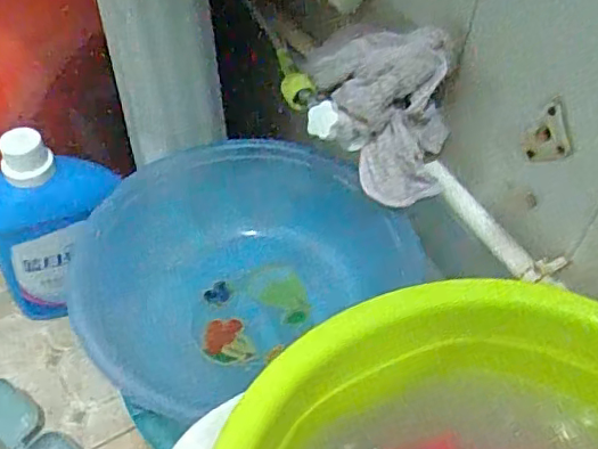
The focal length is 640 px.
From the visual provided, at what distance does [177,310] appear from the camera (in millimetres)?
743

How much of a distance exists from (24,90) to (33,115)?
3.3 cm

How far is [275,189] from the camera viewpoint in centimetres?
70.0

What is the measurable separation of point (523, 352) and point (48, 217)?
1.976 feet

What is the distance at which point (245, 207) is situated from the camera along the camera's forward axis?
0.711 m

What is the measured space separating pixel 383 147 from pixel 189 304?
0.291 meters

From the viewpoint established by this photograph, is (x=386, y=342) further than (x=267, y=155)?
No

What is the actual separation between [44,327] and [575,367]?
735 mm

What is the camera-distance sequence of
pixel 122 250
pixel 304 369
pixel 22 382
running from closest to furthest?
pixel 304 369 → pixel 122 250 → pixel 22 382

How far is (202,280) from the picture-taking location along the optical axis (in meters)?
0.728

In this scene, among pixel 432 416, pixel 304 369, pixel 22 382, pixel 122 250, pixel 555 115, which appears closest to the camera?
pixel 304 369

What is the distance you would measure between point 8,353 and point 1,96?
348mm

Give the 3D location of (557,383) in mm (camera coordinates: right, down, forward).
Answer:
(173, 106, 426)

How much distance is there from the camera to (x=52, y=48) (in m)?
0.766

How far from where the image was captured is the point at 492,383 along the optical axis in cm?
43.4

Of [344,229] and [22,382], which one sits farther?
[22,382]

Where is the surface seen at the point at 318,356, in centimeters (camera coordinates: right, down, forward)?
(1.2, 8.3, 40.1)

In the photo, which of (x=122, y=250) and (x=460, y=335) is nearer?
(x=460, y=335)

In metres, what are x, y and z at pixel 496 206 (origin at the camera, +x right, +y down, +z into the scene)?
(0.203, -0.018, 0.657)

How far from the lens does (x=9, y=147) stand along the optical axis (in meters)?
0.747

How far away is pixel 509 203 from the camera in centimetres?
65.3

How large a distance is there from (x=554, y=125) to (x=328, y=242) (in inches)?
10.58

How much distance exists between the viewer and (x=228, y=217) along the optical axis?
715 millimetres
